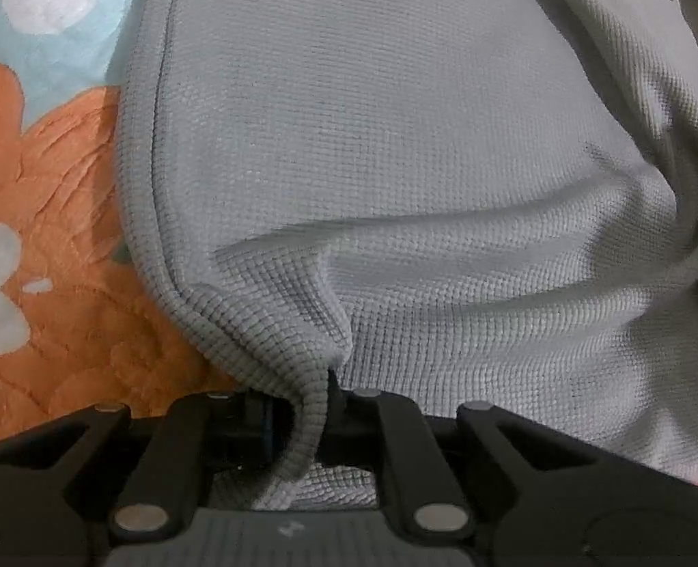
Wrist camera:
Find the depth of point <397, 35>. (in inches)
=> 7.6 inches.
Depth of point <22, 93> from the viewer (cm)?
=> 14.1 centimeters.
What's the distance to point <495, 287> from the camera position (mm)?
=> 172 millimeters.
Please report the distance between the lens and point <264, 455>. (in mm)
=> 97 millimeters.
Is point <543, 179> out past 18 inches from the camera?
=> No.
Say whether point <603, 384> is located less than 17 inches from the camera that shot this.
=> Yes.
